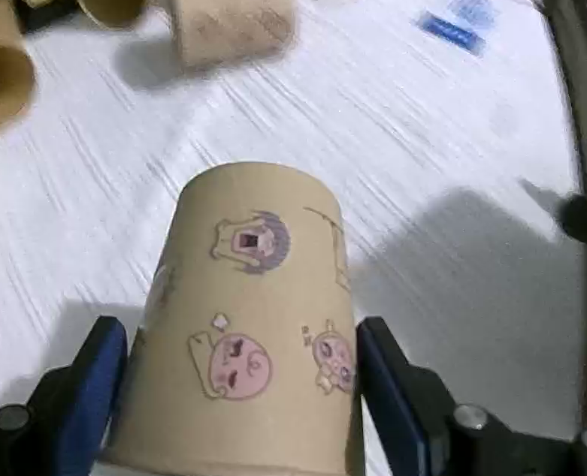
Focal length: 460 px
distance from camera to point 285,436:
0.080 m
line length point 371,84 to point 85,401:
0.286 m
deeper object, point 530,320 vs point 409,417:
point 530,320
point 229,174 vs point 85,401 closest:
point 85,401
